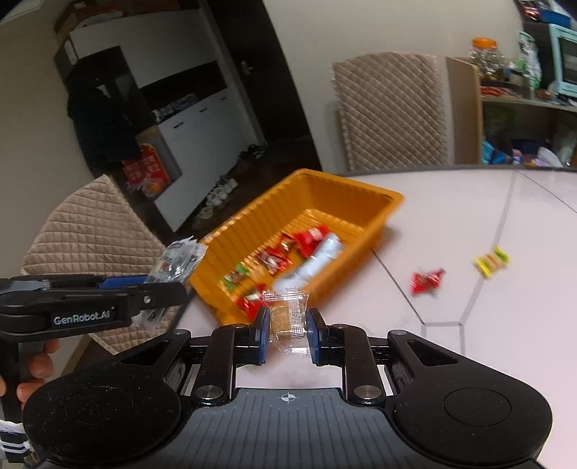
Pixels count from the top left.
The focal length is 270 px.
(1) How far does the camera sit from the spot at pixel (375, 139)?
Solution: roughly 100.2 centimetres
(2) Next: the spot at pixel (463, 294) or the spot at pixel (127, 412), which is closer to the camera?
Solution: the spot at pixel (127, 412)
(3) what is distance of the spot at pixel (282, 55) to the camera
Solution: roughly 226.2 centimetres
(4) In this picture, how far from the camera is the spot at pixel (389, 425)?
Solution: roughly 4.5 centimetres
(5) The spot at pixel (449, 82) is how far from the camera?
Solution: roughly 87.9 centimetres
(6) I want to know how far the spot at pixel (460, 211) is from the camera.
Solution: roughly 36.5 centimetres
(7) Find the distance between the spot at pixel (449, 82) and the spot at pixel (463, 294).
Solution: roughly 113.5 centimetres
